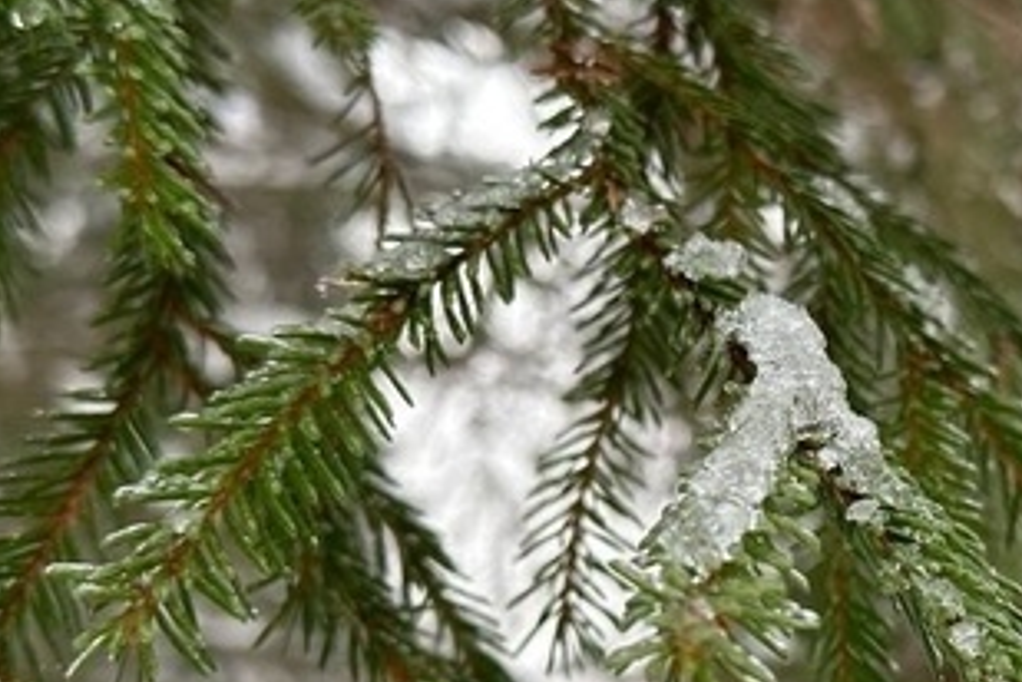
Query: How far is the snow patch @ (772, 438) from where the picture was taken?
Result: Roughly 48.9 cm.
